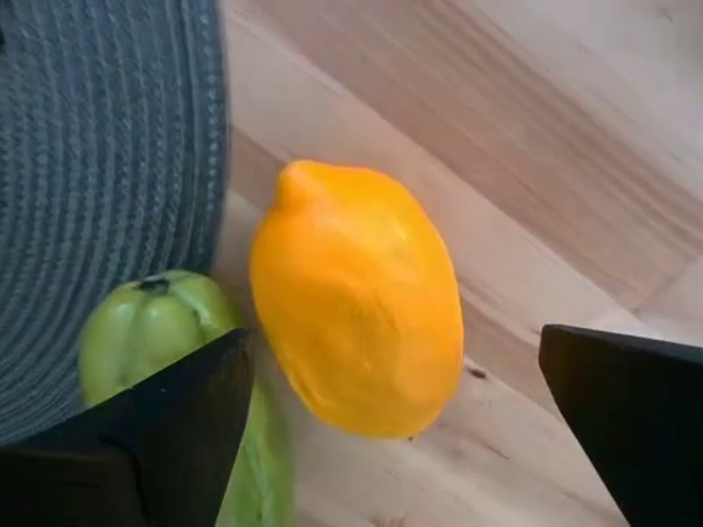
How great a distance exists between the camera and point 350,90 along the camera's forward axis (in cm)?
12.9

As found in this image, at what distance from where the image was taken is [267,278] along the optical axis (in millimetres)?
113

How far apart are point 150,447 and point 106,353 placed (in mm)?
62

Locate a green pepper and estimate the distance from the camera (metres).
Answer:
[150, 330], 0.113 metres

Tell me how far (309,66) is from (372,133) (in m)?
0.03

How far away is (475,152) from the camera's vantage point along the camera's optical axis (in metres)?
0.13

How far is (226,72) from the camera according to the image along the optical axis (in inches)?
5.12

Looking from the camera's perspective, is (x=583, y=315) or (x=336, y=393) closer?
(x=336, y=393)

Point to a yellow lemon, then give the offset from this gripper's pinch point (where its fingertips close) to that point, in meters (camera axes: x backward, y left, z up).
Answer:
(355,299), offset (0.001, 0.010, 0.011)

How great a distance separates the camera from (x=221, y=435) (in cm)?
8.5

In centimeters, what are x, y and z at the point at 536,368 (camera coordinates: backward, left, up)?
(-16.0, -6.3, -3.5)

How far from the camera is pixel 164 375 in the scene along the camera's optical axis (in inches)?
3.09

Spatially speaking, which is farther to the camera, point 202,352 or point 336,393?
point 336,393

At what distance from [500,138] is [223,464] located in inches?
4.16

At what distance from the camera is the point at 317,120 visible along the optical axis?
13.3 centimetres

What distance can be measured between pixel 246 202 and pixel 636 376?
4.37 inches

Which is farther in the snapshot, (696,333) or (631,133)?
(696,333)

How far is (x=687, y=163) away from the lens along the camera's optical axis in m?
0.13

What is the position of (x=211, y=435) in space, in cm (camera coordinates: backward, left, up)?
(-8.0, 2.4, -2.9)
